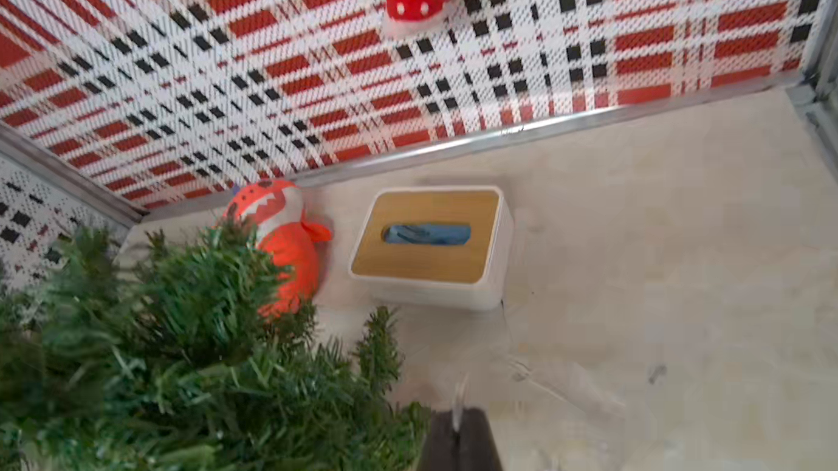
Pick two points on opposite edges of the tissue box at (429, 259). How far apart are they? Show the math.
Actual size ≈ 13.4 cm
Endpoints: (425, 304), (437, 187)
Apparent size = √((437 − 425)² + (304 − 187)²) = 118 px
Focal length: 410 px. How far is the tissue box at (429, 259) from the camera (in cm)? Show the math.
Depth = focal length × actual size ÷ apparent size = 410 × 13.4 ÷ 118 = 46.6 cm
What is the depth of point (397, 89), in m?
0.620
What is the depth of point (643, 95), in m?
0.576
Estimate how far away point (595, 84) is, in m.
0.581
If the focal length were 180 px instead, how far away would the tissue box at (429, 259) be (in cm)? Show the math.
Depth = focal length × actual size ÷ apparent size = 180 × 13.4 ÷ 118 = 20.4 cm
